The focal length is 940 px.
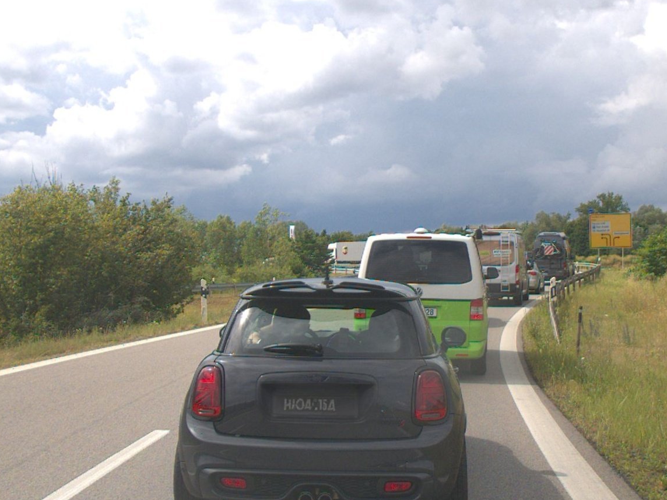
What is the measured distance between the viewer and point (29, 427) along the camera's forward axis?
29.6 feet

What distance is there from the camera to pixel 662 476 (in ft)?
23.0

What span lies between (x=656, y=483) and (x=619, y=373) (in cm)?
605

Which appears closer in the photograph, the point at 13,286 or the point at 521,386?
the point at 521,386

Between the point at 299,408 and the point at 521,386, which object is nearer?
the point at 299,408

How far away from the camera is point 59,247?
90.4 ft

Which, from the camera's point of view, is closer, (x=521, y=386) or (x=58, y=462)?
(x=58, y=462)

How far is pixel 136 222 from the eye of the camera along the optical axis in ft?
107

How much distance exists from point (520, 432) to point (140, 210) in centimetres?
2660

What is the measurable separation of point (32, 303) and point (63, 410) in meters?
17.0

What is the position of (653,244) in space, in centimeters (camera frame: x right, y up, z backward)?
(2393, 40, -6969)

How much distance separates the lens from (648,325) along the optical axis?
21922mm

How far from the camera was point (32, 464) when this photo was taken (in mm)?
7271

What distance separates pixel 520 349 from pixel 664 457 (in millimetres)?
9087

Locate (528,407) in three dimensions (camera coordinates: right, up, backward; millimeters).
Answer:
(2124, -1635, -10188)

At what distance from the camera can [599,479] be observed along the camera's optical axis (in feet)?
22.2

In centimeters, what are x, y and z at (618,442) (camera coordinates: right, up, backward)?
(251, -162, -822)

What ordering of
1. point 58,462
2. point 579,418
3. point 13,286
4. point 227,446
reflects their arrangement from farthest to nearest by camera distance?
1. point 13,286
2. point 579,418
3. point 58,462
4. point 227,446

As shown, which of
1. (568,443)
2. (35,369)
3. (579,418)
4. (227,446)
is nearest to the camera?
(227,446)

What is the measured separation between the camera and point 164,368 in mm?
13868

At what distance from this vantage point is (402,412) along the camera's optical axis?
518 centimetres

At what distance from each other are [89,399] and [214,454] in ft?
19.6

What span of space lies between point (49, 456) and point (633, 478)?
4.46 m
